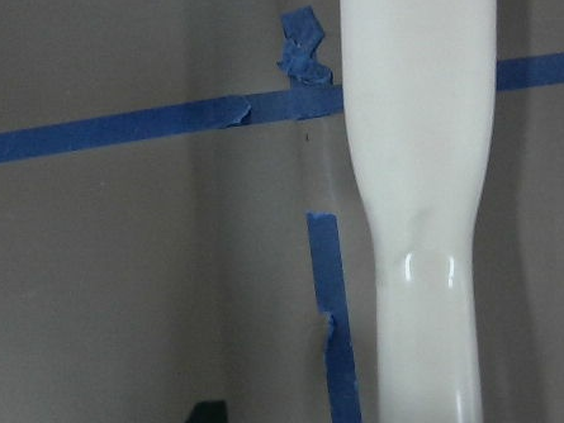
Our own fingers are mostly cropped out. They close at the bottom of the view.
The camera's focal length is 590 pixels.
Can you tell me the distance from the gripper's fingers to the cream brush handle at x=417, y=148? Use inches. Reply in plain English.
Distance from the fingertips to the cream brush handle at x=417, y=148: 2.8 in.
